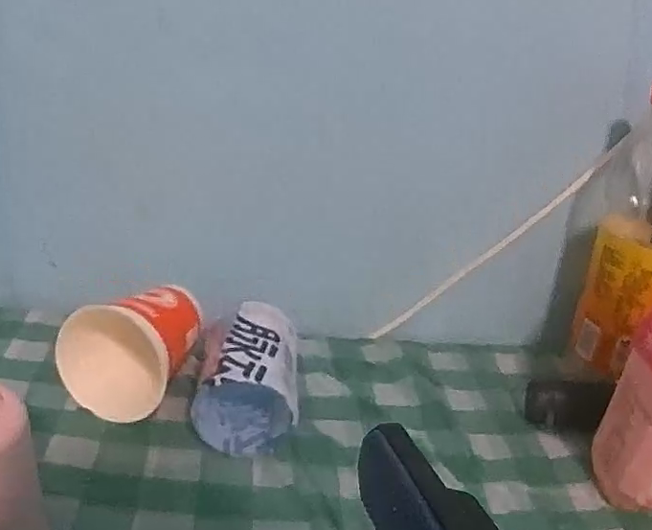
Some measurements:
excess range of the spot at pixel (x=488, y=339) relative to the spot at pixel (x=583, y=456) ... 0.145 m
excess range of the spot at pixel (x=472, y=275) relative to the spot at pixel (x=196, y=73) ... 0.093 m
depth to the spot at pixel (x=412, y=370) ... 0.514 m
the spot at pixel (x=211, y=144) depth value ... 0.474 m
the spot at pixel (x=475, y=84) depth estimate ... 0.474 m
